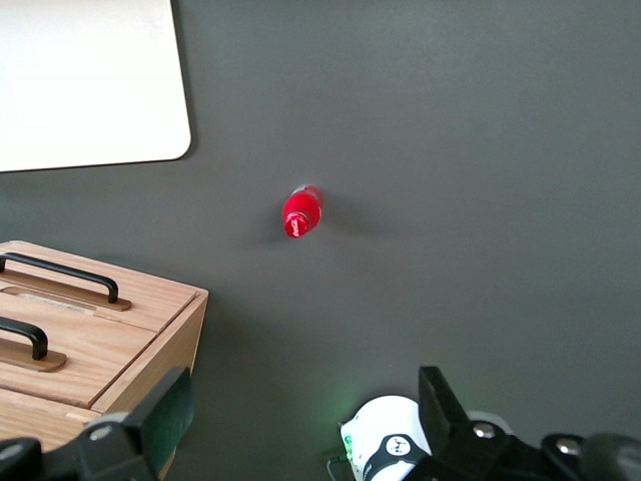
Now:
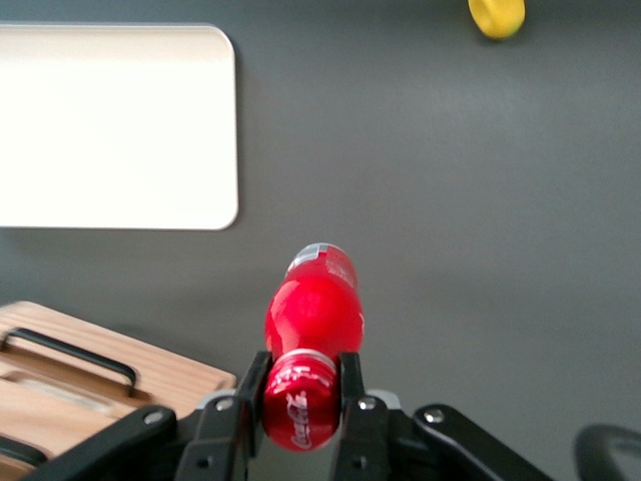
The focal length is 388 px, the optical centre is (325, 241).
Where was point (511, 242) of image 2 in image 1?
[441, 149]
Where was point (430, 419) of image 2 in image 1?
on the gripper
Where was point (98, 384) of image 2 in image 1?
[84, 295]
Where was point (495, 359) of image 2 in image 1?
[436, 258]
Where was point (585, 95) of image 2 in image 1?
[499, 4]
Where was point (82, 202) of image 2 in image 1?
[52, 145]
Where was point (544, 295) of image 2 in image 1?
[475, 196]
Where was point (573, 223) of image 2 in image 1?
[497, 128]
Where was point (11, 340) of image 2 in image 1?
[7, 265]
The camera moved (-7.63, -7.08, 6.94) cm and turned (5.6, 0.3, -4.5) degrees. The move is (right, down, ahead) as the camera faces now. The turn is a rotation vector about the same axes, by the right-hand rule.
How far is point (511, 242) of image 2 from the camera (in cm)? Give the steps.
In image 1: (441, 149)
Lens distortion: small
With the camera's turn undone = (441, 149) rotated by (-5.6, -0.3, 4.5) degrees = (442, 197)
Parallax in x = 442 - 511 = -69 px
Pixels from centre = 442 - 325 = 117 px
Depth = (focal length * move right - pixels from centre * move ahead) / parallax = (388 * (-7.63) - 117 * 6.94) / (-69) = (-2960.44 - 811.98) / (-69) = -3772.42 / (-69) = 54.7 cm
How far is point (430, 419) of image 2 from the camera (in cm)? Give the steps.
In image 1: it moves with the camera, so can't triangulate
Depth ≈ 9.9 cm
